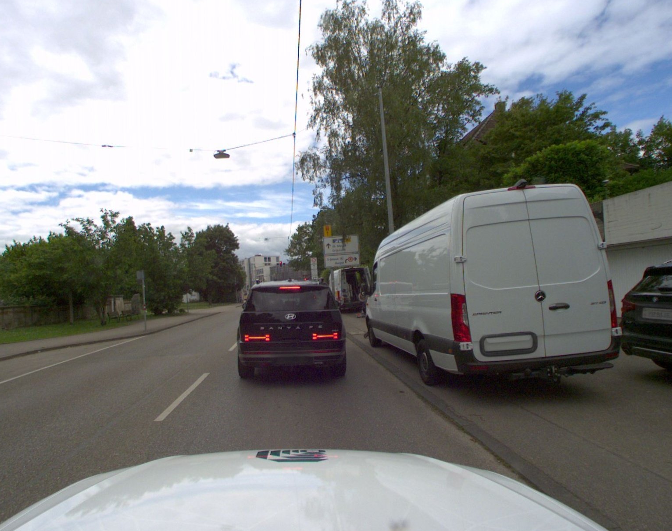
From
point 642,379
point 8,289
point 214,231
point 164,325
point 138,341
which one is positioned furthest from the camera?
point 214,231

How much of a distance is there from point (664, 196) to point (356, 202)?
42.3 ft

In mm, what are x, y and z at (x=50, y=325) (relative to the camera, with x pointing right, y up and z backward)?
(-17974, -3704, -24524)

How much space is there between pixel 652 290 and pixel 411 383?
3314mm

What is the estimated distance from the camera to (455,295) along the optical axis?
17.6 ft

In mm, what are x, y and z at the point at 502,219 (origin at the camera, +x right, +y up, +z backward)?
(1957, 533, -5466)

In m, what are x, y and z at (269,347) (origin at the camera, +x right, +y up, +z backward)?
(-1.09, -1.28, -6.57)

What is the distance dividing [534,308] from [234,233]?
193 ft

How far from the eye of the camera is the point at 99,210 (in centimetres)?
2165

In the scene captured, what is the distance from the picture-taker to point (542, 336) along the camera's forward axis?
5.35 meters

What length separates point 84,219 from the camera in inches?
837

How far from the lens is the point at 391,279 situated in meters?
8.25

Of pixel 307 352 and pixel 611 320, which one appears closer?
pixel 611 320

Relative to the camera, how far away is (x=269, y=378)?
658 centimetres

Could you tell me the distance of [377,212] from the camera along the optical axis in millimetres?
21167

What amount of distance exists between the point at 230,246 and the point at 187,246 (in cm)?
2391

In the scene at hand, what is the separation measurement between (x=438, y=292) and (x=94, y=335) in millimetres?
17553

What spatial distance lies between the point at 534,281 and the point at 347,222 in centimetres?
1883

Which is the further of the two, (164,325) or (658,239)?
(164,325)

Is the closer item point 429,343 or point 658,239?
point 429,343

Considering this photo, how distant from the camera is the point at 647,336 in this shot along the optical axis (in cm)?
578

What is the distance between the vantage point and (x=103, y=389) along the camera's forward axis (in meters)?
6.64

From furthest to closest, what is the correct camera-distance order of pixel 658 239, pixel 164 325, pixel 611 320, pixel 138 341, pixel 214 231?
pixel 214 231, pixel 164 325, pixel 138 341, pixel 658 239, pixel 611 320
